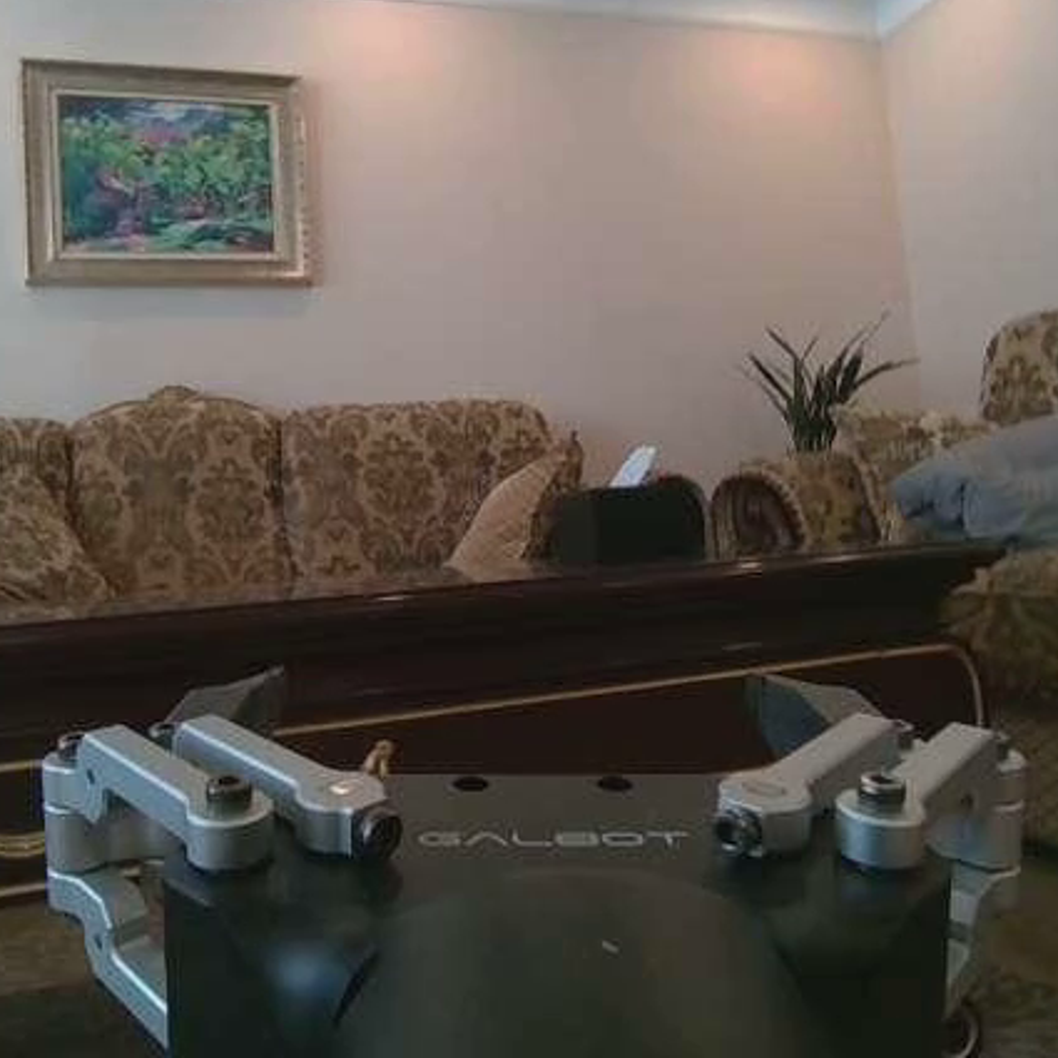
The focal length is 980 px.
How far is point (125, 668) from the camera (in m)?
0.744
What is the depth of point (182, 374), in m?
2.842
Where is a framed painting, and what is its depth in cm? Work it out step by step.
Pixel: (165, 170)
Edges: (26, 171), (307, 171)
Size in pixels = 307 − 26 = 281 px
Physical size ≈ 80.0 cm
Depth = focal length × physical size ÷ size in pixels = 980 × 80.0 ÷ 281 = 279.0 cm
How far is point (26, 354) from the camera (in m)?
2.722
